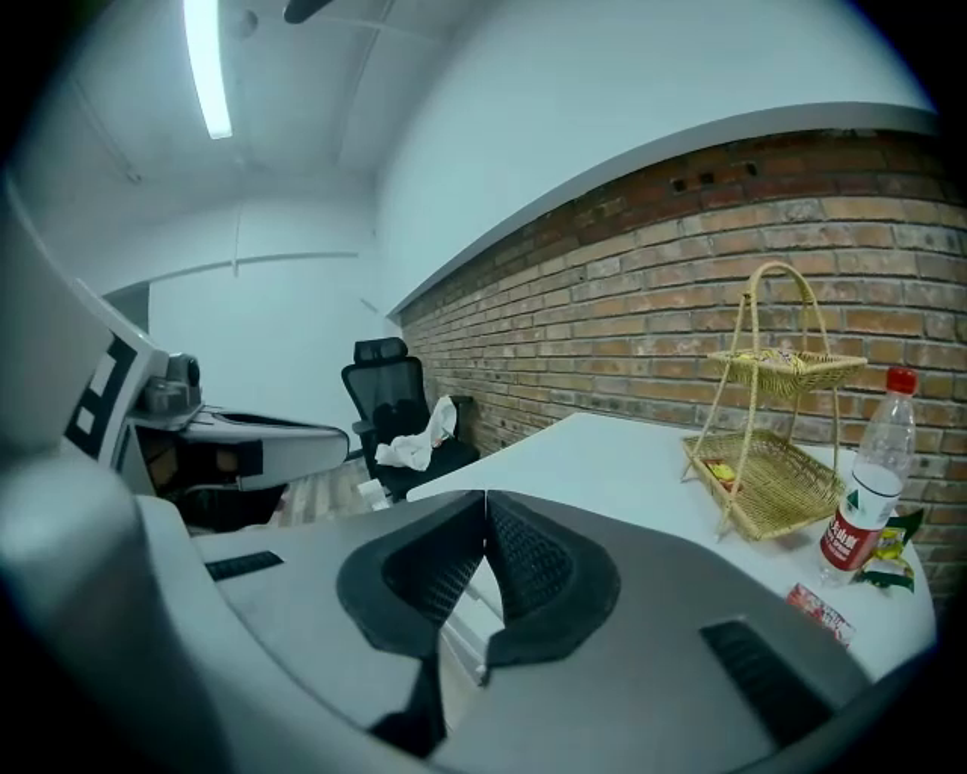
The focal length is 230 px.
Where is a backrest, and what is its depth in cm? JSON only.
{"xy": [384, 377], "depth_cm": 135.4}
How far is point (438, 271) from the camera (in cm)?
112.7
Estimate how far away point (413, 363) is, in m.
1.48
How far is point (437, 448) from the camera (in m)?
1.28
